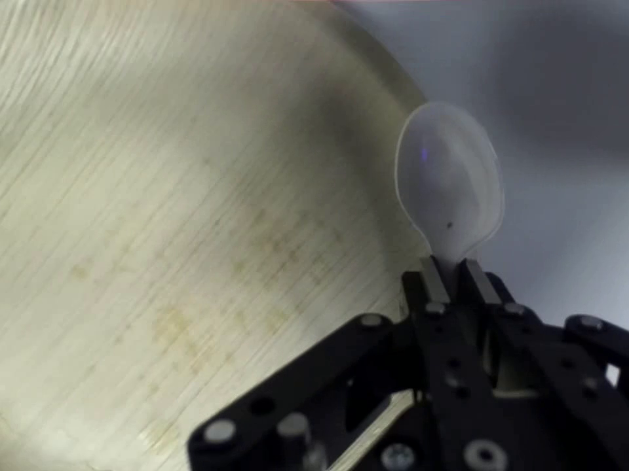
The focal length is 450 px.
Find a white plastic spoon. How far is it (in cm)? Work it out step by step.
Location: (449, 173)
Endpoints: (403, 209), (493, 148)
Apparent size = sqrt((493 - 403)^2 + (209 - 148)^2) = 109 px
True size: about 4.1 cm
Distance = focal length * true size / apparent size = 450 * 4.1 / 109 = 16.9 cm
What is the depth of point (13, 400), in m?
0.191
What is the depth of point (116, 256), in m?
0.195
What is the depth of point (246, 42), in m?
0.198
